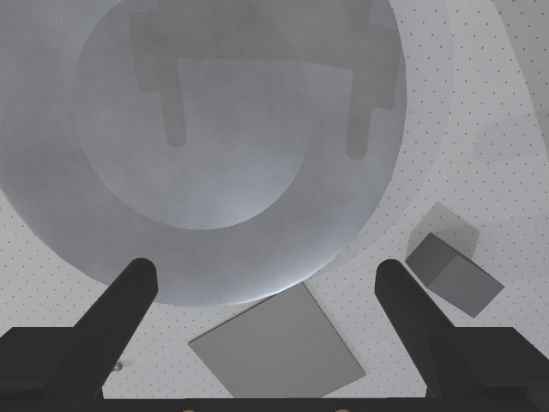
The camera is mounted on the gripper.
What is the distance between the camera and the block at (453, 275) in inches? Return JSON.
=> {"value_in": 8.4}
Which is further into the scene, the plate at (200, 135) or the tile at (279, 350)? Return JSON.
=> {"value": "tile"}
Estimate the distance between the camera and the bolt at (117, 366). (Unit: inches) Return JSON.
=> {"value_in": 10.7}
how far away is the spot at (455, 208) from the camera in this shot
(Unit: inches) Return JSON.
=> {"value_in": 9.4}
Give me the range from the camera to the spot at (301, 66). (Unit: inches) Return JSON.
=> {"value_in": 8.1}
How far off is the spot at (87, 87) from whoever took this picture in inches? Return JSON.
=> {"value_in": 8.2}
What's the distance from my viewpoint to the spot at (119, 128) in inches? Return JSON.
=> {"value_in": 8.5}
